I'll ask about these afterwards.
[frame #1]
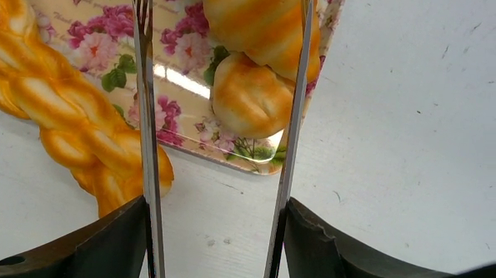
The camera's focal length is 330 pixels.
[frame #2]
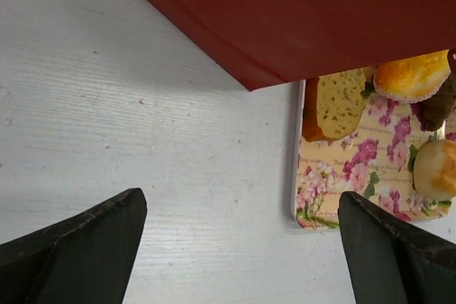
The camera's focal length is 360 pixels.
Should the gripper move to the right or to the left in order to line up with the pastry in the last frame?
Right
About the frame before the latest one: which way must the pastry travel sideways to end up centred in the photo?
Right
